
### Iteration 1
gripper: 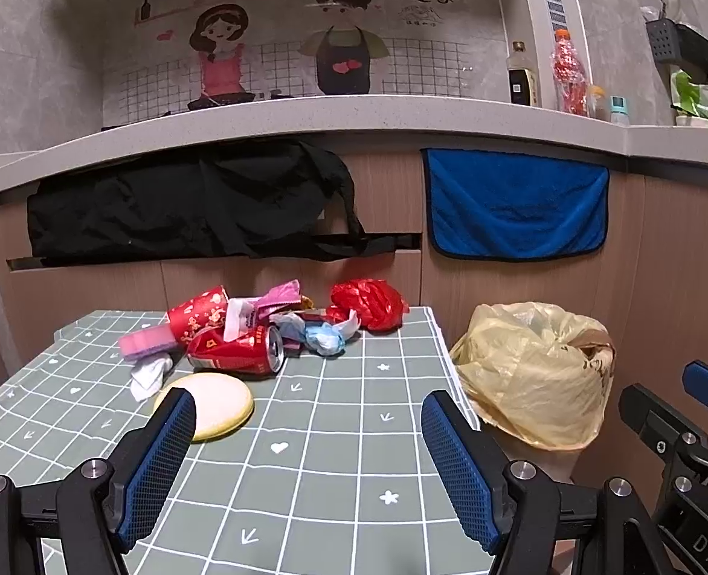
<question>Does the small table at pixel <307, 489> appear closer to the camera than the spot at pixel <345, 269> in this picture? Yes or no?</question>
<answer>Yes.</answer>
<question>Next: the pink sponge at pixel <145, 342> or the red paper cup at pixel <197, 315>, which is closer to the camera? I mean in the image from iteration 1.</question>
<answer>pink sponge</answer>
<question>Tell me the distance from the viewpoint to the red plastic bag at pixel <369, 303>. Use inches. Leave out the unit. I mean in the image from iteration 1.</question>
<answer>19.9</answer>

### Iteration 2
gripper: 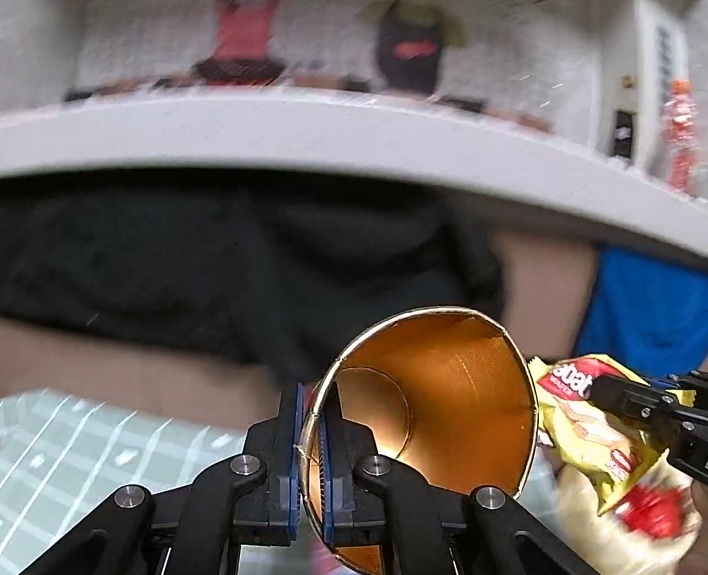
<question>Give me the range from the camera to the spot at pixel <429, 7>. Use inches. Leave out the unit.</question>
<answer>26.4</answer>
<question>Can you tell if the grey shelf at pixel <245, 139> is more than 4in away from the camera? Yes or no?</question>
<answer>Yes.</answer>
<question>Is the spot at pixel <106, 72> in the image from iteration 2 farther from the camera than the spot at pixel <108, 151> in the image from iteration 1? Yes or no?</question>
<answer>Yes.</answer>
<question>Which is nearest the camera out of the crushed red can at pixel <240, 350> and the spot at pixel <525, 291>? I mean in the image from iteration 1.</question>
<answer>crushed red can at pixel <240, 350></answer>
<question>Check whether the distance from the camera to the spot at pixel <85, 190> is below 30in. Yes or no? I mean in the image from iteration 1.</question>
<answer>Yes.</answer>
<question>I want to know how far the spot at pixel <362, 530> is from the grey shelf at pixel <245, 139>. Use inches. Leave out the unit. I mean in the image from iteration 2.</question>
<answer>9.6</answer>
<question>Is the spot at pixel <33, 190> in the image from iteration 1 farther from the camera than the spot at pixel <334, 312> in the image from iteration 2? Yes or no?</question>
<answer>Yes.</answer>
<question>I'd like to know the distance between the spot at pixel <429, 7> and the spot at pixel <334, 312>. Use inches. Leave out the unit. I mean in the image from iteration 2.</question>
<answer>31.0</answer>
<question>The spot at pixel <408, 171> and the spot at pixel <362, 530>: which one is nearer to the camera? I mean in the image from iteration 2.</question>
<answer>spot at pixel <362, 530></answer>
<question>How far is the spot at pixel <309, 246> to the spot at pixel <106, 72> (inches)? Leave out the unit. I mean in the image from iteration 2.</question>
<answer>33.5</answer>
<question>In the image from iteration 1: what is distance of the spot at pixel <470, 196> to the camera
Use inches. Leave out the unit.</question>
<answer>21.3</answer>
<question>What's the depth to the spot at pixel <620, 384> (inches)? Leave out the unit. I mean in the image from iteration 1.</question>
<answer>22.4</answer>
